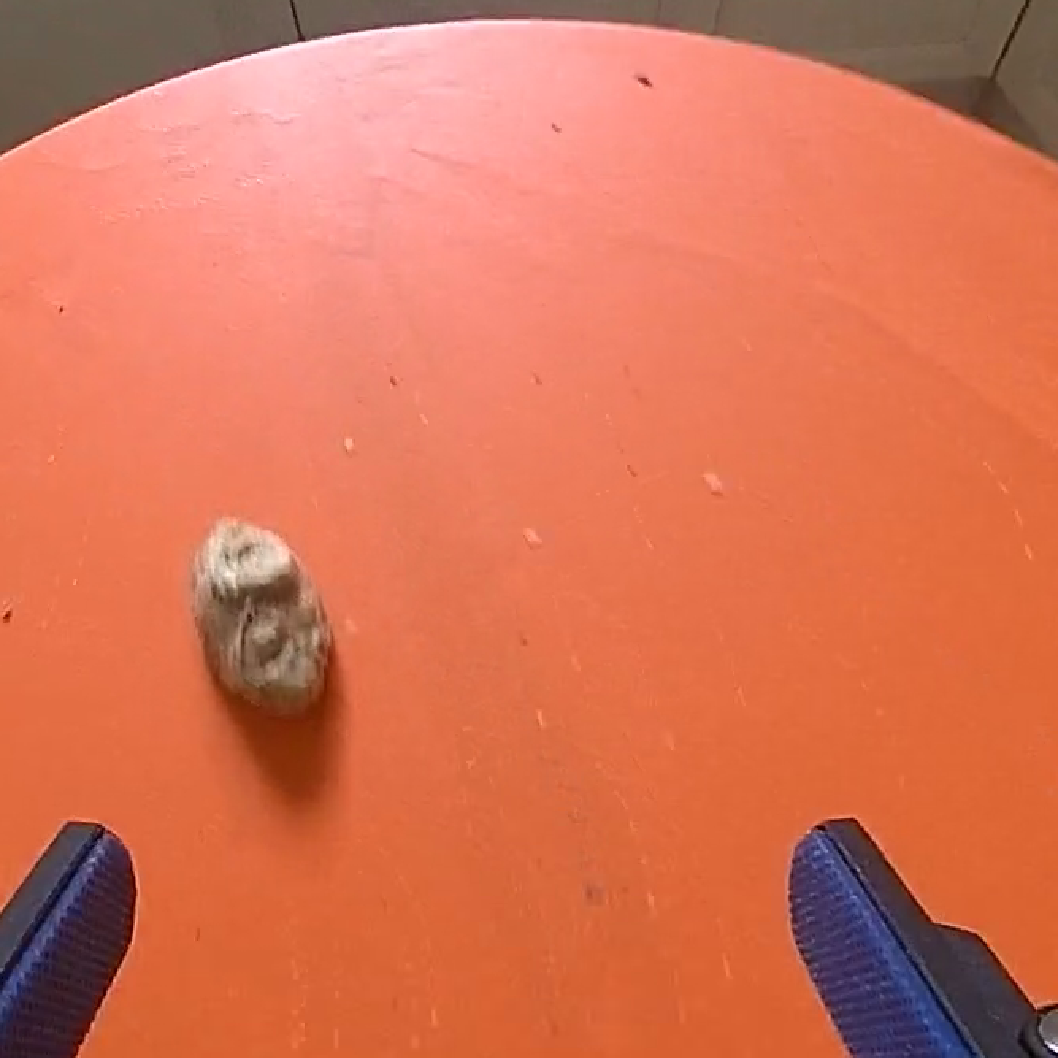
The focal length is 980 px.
(1) How long is the wad at (264, 619) at its longest point? Write numbers in words.
Solution: Four centimetres.
(2) Ignore everything else; how wide is the wad at (264, 619)? Write numbers in words.
Solution: Two centimetres.
(3) I want the one farther from the camera, the table at (797, 413) or the wad at (264, 619).
Solution: The table.
